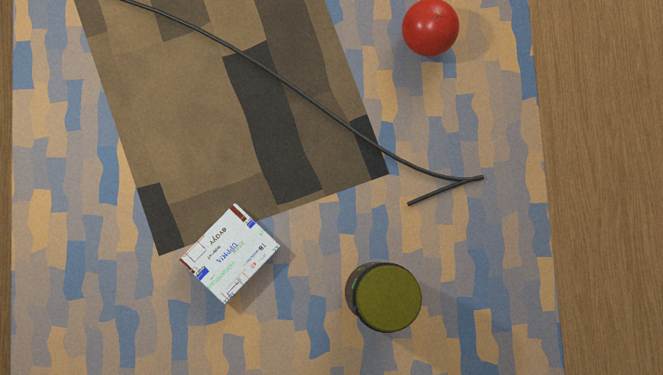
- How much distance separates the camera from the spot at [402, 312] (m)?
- 0.584 meters
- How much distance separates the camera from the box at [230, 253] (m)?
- 0.678 meters
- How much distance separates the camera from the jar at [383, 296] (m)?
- 0.585 meters
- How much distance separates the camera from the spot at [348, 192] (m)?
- 0.721 meters
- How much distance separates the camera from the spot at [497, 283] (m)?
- 0.718 meters
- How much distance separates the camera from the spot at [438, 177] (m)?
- 0.725 meters
